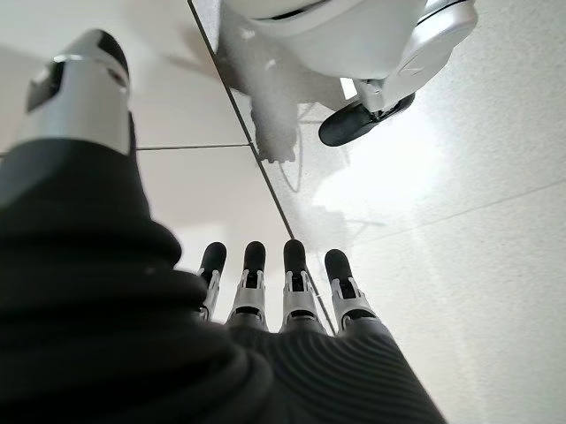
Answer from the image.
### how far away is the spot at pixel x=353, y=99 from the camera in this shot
22.7 inches

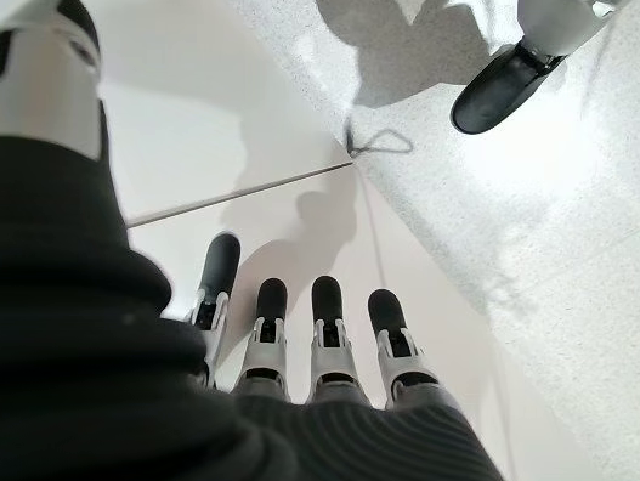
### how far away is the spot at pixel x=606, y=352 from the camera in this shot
23.8 inches

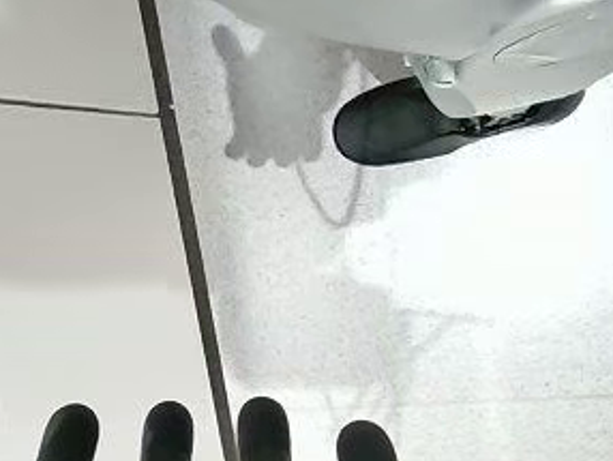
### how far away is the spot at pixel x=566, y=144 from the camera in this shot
24.0 inches

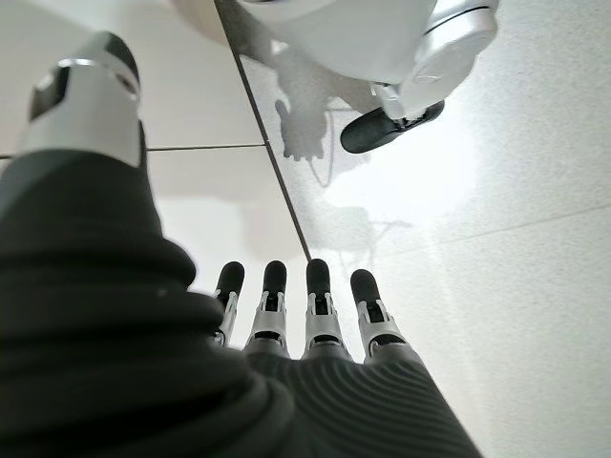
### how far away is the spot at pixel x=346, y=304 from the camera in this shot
27.4 inches

